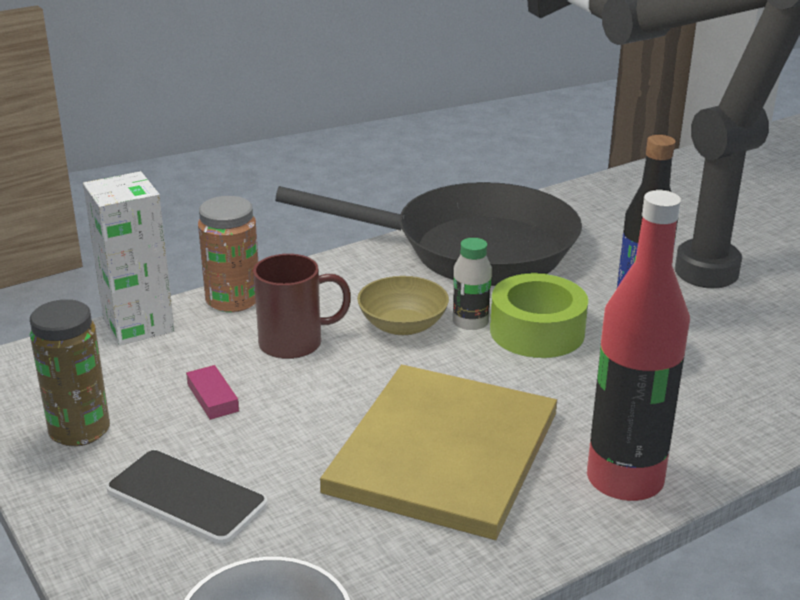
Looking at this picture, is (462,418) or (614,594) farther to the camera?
(614,594)

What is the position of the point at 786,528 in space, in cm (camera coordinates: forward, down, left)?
(229.8, 45.9, -77.6)

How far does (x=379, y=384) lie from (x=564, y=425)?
0.682ft

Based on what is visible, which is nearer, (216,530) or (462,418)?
(216,530)

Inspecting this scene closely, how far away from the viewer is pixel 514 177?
3752 mm

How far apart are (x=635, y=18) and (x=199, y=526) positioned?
84.1 centimetres

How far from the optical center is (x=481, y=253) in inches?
51.73

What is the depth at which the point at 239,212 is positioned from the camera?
1334mm

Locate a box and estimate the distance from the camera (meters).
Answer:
(130, 257), 1.277 meters

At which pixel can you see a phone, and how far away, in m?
[187, 496], 1.083 m

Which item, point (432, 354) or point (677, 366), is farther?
point (432, 354)

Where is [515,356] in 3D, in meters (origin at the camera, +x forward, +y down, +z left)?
(1.308, 0.065, -0.132)

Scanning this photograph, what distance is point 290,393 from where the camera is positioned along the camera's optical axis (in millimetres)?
1243

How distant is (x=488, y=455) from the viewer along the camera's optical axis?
1.119 m

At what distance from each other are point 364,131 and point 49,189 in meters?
1.345

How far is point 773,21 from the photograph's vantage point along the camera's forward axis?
124.3cm

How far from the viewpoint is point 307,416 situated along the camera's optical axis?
3.960ft

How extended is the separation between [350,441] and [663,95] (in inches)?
78.50

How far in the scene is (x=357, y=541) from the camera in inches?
41.05
